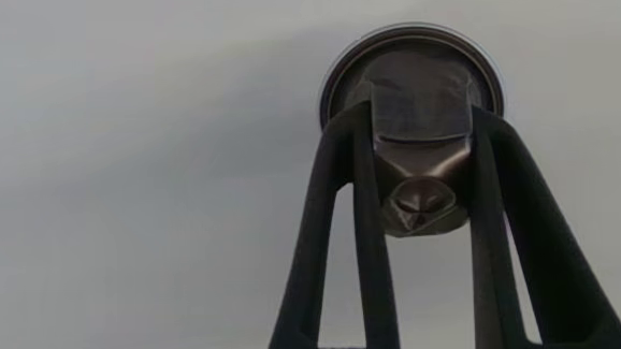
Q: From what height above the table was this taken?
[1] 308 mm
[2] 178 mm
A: [2]
